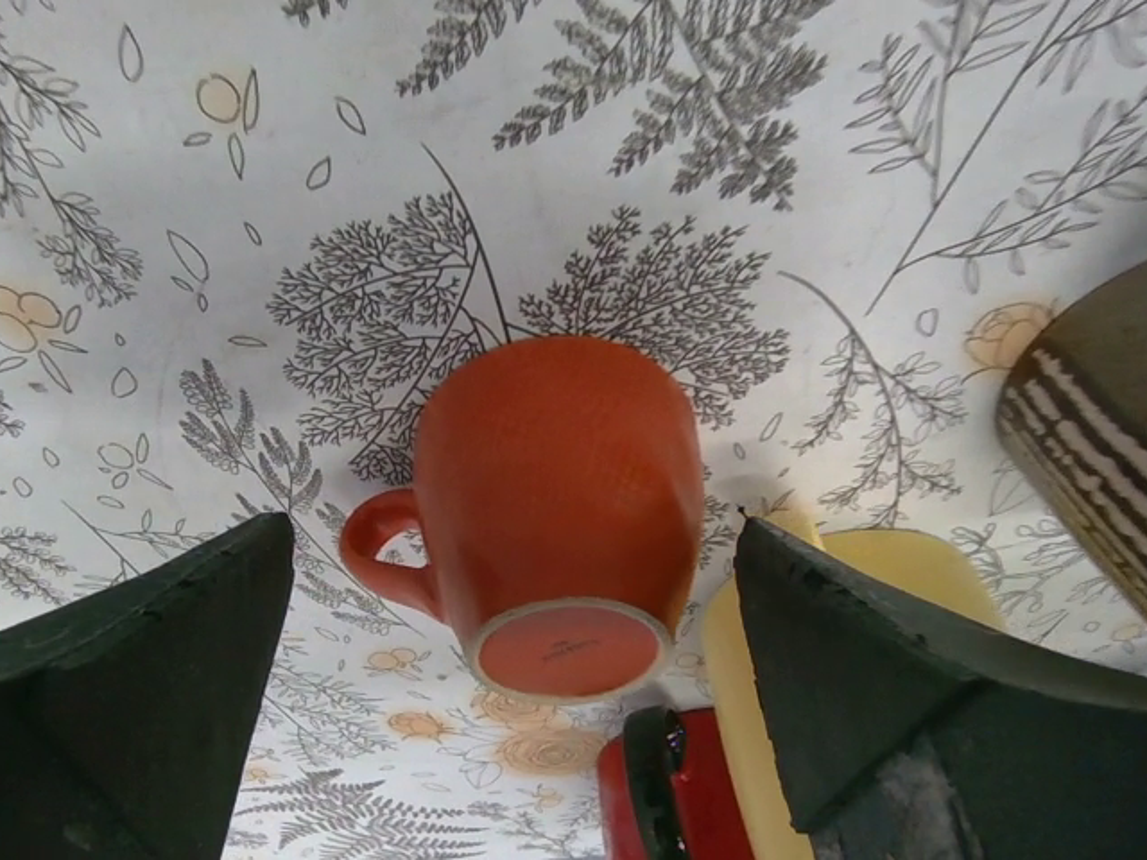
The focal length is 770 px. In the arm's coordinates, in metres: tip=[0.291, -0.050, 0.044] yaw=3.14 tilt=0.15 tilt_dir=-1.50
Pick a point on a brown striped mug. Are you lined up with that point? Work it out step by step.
Brown striped mug: pixel (1137, 404)
Where the gripper would land: (510, 535)
Gap right in the picture ≈ 0.114 m
Gap up in the picture ≈ 0.026 m
Picture right, in the arm's axes = (cos(yaw), sin(yaw)) = (cos(3.14), sin(3.14)) = (-1.000, 0.002)
Picture up, in the arm's axes = (-sin(yaw), cos(yaw)) = (-0.002, -1.000)
Move = gap right × picture right + gap up × picture up = 0.114 × (-1.000, 0.002) + 0.026 × (-0.002, -1.000) = (-0.114, -0.026) m
New position = tip + move = (0.291, -0.050) + (-0.114, -0.026) = (0.177, -0.076) m
Length of the move = √((-0.114)² + (-0.026)²) = 0.117 m
Lined up (within 0.02 m)? 0.117 ≥ 0.02, so no
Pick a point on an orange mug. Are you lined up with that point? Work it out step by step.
Orange mug: pixel (552, 500)
Where the gripper would land: (510, 535)
Gap right in the picture ≈ 0.008 m
Gap up in the picture ≈ 0.014 m
Picture right, in the arm's axes = (cos(yaw), sin(yaw)) = (cos(3.14), sin(3.14)) = (-1.000, 0.002)
Picture up, in the arm's axes = (-sin(yaw), cos(yaw)) = (-0.002, -1.000)
Move = gap right × picture right + gap up × picture up = 0.008 × (-1.000, 0.002) + 0.014 × (-0.002, -1.000) = (-0.008, -0.014) m
New position = tip + move = (0.291, -0.050) + (-0.008, -0.014) = (0.283, -0.064) m
Length of the move = √((-0.008)² + (-0.014)²) = 0.016 m
Lined up (within 0.02 m)? 0.016 < 0.02, so yes
